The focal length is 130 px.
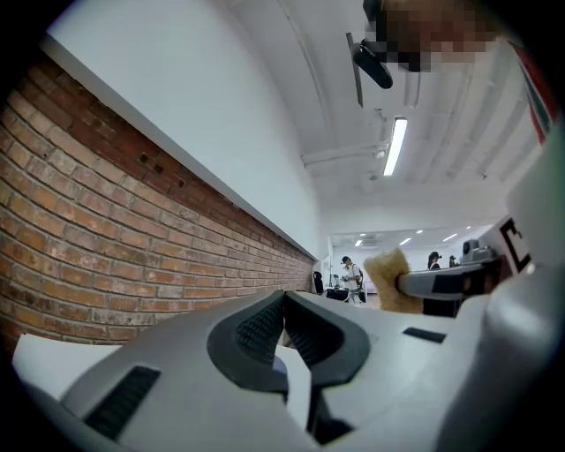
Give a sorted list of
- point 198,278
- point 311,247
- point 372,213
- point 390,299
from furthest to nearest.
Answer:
point 372,213 → point 311,247 → point 198,278 → point 390,299

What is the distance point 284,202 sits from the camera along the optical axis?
127.1 cm

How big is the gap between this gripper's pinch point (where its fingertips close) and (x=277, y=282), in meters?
1.36

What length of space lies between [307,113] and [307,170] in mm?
997

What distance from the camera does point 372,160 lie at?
214.4cm

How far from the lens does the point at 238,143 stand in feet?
2.24

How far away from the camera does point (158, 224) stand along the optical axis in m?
0.42

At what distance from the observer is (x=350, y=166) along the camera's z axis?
7.943 ft

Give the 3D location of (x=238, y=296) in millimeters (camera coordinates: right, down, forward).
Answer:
(-291, 468, 818)

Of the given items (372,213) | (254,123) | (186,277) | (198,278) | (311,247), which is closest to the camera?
(186,277)

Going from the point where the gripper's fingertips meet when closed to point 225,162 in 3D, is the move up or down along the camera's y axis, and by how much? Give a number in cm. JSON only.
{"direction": "up", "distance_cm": 37.0}

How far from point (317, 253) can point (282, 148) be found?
221.0 cm

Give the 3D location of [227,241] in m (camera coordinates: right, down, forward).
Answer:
(-0.332, 0.089, 0.775)

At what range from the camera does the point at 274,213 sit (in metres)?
1.07

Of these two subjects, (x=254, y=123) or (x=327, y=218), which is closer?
(x=254, y=123)

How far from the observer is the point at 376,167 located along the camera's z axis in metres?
2.27

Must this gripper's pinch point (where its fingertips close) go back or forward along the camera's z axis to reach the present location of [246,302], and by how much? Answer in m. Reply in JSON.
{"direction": "back", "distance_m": 0.027}

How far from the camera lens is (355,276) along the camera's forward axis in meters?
2.97

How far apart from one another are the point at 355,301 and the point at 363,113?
3845mm

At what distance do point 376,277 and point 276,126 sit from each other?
154.4 cm

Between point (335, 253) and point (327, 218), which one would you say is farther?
point (335, 253)

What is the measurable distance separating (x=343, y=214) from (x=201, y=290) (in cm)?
348.5

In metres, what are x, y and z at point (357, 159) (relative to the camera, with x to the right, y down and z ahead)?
(1.237, -1.103, 1.874)

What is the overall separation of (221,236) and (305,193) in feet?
5.30

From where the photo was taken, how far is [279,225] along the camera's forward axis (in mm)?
1138

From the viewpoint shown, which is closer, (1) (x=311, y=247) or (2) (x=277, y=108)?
(2) (x=277, y=108)

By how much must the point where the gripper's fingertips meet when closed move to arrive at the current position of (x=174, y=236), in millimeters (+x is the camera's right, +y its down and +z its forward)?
(-470, -13, 373)
